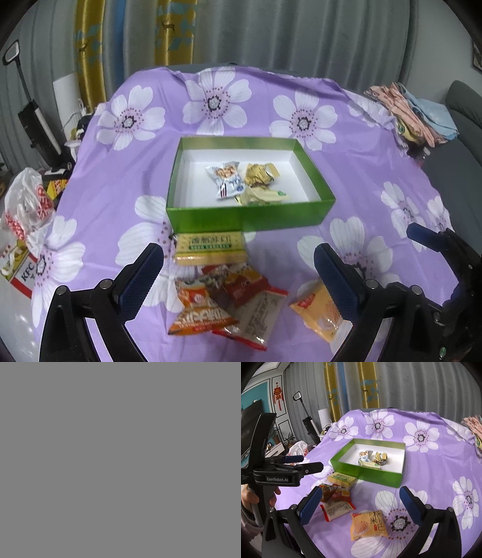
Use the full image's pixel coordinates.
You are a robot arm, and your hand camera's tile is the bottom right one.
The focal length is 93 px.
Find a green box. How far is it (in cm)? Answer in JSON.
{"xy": [365, 475], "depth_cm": 31.2}
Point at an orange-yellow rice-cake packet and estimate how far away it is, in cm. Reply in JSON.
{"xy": [369, 525], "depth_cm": 17.5}
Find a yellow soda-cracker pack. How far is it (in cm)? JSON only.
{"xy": [341, 479], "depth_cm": 32.2}
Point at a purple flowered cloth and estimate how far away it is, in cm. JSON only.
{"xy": [436, 470], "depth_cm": 30.2}
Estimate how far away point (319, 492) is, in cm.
9.4
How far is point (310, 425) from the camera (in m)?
1.213
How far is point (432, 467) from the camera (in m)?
0.322
